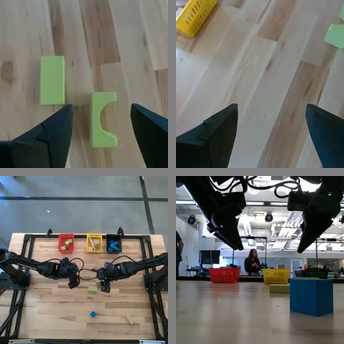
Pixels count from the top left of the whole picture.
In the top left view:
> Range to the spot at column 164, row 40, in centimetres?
~21.5 cm
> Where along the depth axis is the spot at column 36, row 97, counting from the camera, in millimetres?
~201 mm
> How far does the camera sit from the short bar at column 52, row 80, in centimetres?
~18.8 cm
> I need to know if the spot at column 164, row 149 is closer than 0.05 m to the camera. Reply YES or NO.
NO
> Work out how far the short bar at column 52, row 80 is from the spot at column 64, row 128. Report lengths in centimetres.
~11.6 cm
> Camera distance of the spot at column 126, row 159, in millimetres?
~196 mm
